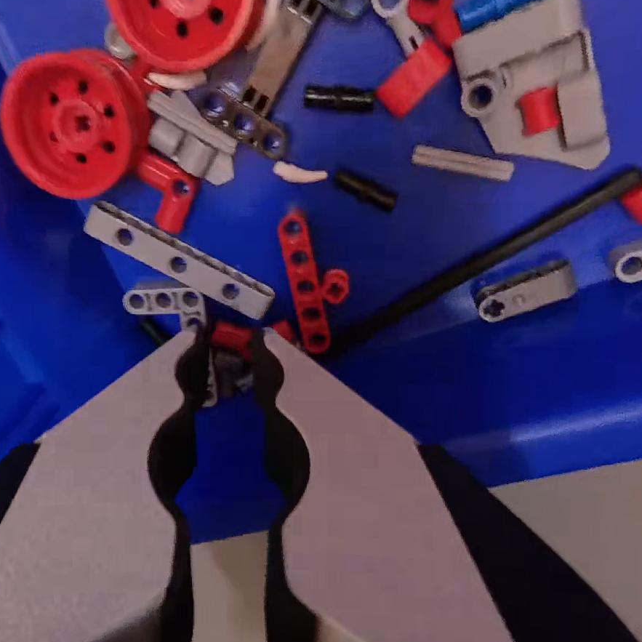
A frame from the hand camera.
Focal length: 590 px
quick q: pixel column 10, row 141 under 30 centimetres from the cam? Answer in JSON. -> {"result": true}
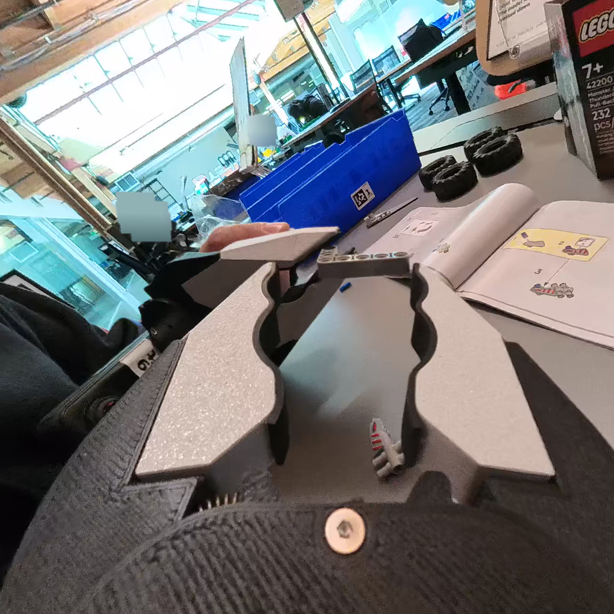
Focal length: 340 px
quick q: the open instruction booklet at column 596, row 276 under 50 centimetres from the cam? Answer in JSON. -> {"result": true}
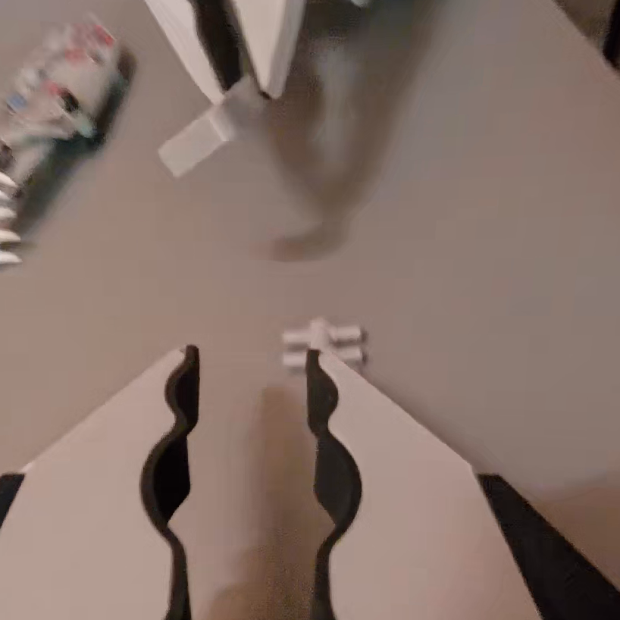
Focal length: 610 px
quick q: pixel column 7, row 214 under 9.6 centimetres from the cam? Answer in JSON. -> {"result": false}
